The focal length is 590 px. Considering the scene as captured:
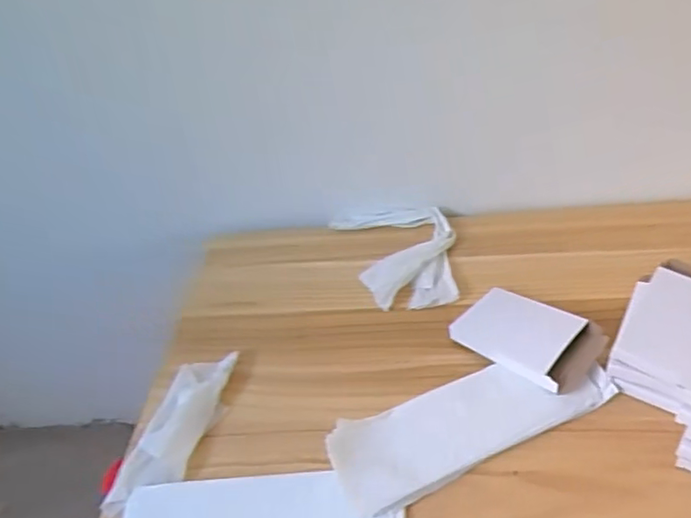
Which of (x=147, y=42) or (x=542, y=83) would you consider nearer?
(x=542, y=83)

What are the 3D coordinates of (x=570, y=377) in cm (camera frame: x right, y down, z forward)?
(22.4, 11.8, 55.1)

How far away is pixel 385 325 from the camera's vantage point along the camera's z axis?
2.245ft

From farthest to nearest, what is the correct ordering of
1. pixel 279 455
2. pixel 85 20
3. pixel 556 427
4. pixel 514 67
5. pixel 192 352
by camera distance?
pixel 85 20 > pixel 514 67 > pixel 192 352 > pixel 279 455 > pixel 556 427

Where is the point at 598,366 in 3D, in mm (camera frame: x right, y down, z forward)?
(256, 108, 557)

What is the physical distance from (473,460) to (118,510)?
1.100 feet

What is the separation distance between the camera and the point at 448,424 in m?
0.545

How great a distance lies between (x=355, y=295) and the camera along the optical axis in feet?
2.389

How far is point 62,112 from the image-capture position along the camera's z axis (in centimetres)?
143.3

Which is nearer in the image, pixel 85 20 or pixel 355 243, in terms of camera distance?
pixel 355 243

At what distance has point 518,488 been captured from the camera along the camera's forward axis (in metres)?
0.500

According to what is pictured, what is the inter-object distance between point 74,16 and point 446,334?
1.166 meters

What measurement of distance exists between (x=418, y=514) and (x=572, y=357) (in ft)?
0.711

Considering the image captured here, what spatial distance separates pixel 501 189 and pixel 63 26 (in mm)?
1052

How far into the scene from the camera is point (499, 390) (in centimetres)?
56.0

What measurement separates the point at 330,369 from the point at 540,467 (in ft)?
0.825

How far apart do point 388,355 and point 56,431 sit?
1078 millimetres

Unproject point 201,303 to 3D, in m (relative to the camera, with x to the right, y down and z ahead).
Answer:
(-0.169, 0.056, 0.741)

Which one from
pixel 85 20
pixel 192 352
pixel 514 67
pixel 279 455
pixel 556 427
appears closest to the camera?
pixel 556 427

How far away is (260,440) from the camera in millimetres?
606

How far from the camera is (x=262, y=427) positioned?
0.618 metres

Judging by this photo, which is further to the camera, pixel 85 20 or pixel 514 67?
pixel 85 20

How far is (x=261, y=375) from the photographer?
2.171ft
